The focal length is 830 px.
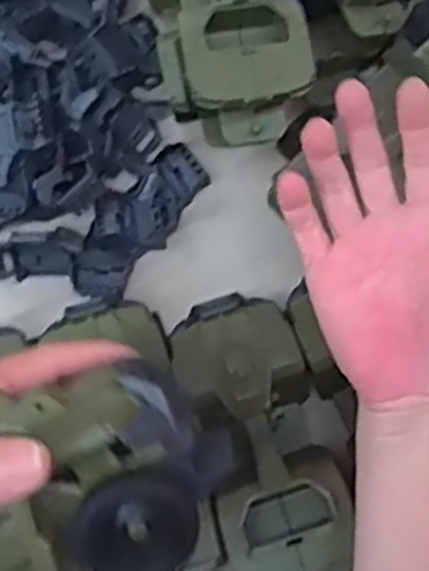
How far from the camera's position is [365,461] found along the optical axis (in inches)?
15.21

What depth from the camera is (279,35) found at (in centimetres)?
52.1

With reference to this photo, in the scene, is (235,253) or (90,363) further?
(235,253)

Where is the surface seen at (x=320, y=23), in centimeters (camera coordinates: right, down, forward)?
(7.3, -17.9, 55.7)

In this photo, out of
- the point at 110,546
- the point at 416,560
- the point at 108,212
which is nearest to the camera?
the point at 110,546

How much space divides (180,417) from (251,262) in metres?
0.28

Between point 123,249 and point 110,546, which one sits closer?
point 110,546

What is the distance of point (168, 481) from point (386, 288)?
140 mm

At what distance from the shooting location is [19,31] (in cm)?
62.3

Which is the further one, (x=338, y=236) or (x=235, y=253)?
(x=235, y=253)

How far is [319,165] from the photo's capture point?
0.38 meters

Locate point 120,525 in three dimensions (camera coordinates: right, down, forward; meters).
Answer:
(-0.034, 0.088, 0.315)

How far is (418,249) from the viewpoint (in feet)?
1.27

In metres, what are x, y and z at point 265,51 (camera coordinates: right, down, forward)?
(0.032, -0.145, 0.507)

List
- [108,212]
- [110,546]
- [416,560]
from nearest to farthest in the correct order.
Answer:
[110,546] < [416,560] < [108,212]

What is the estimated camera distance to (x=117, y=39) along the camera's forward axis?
63.8 cm

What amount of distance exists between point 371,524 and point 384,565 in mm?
18

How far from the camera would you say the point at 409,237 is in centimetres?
38.8

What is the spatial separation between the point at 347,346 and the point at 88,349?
0.12 m

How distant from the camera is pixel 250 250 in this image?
0.60 metres

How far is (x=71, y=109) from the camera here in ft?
1.94

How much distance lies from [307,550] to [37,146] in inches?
12.61

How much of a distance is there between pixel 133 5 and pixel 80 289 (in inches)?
9.50
